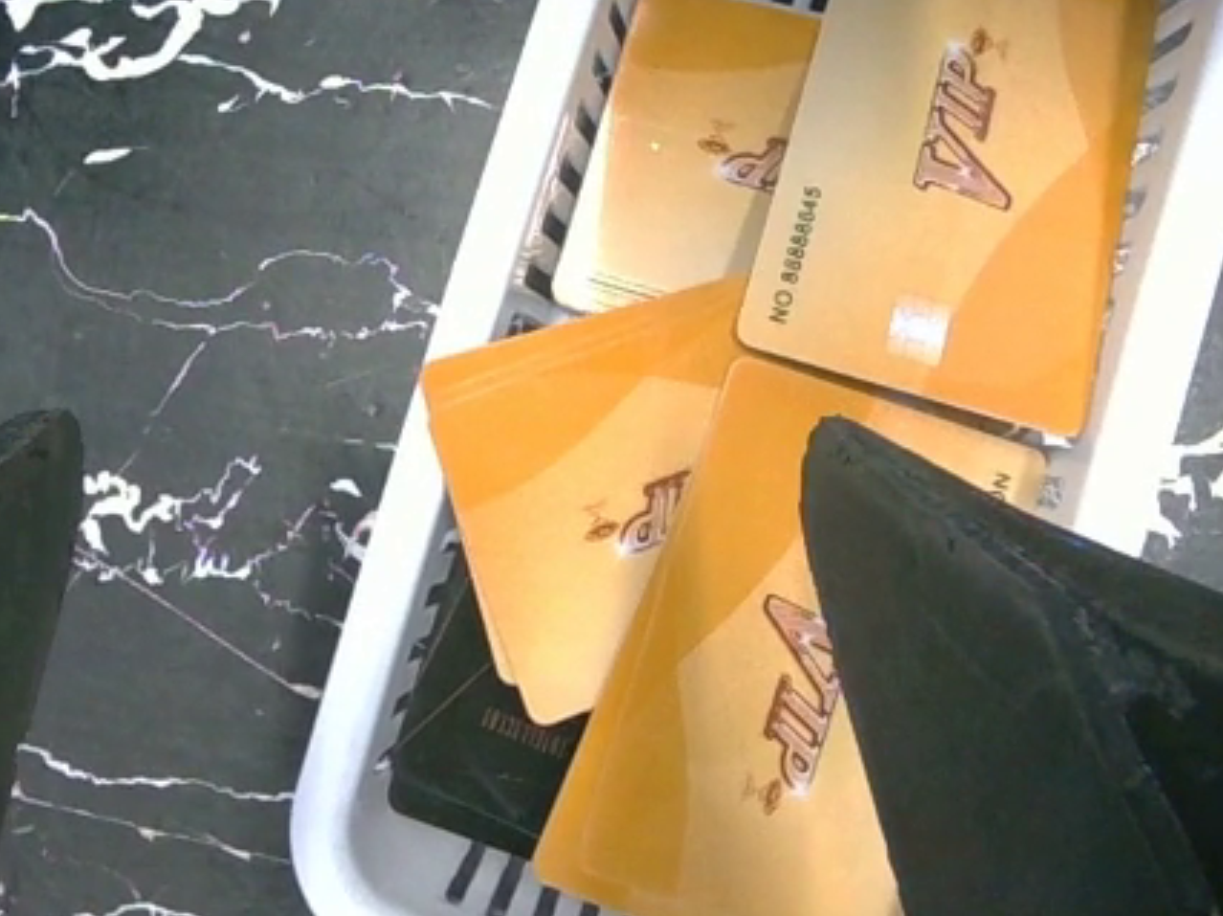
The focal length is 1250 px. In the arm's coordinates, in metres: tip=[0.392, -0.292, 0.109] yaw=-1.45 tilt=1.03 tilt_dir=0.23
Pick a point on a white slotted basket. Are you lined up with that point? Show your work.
White slotted basket: pixel (429, 903)
Where the gripper would land if lowered vertically: (490, 451)
Error right in the image ~ -0.013 m
Error up in the image ~ -0.072 m
Image right, in the arm's axes = (cos(yaw), sin(yaw)) = (cos(-1.45), sin(-1.45)) = (0.121, -0.993)
Image up, in the arm's axes = (-sin(yaw), cos(yaw)) = (0.993, 0.121)
Move = error right * image right + error up * image up = -0.013 * (0.121, -0.993) + (-0.072) * (0.993, 0.121) = (-0.073, 0.004) m
New position = tip + move = (0.392, -0.292) + (-0.073, 0.004) = (0.319, -0.288) m
Length of the move = sqrt((-0.073)**2 + 0.004**2) = 0.073 m
Lined up (within 0.02 m)? 0.073 >= 0.02, so no
